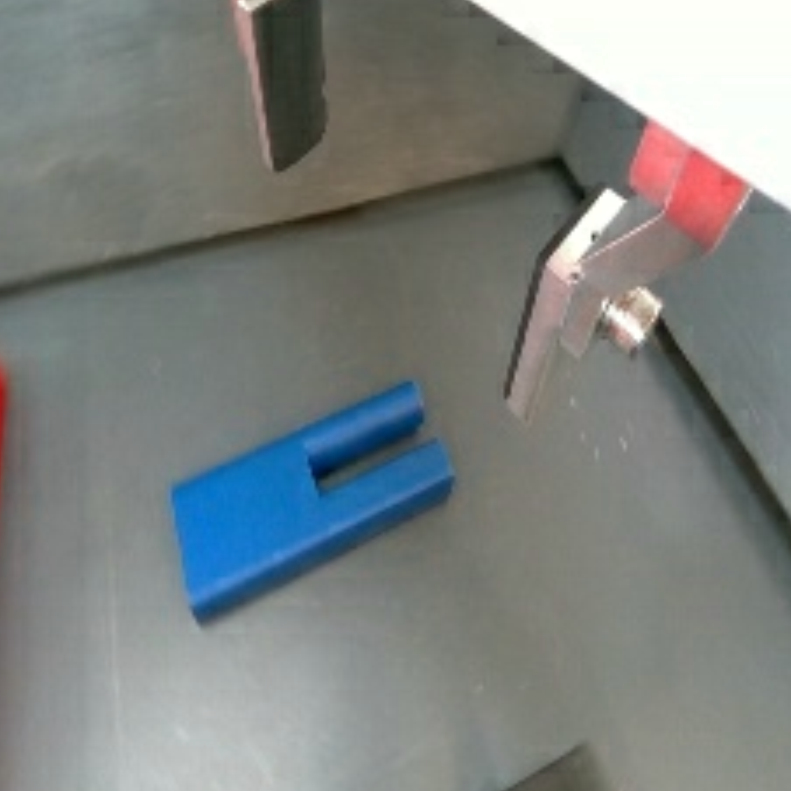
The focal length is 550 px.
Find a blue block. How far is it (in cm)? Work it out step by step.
Position in the image: (246, 526)
Endpoints: (182, 556), (434, 441)
Span in the image = sqrt((434 - 182)**2 + (556 - 441)**2) = 277 px
Actual span ~ 9.6 cm
Depth = focal length * actual span / span in the image = 550 * 9.6 / 277 = 19.1 cm
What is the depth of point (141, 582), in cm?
19.7
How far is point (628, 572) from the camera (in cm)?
20.7
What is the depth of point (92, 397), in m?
0.231
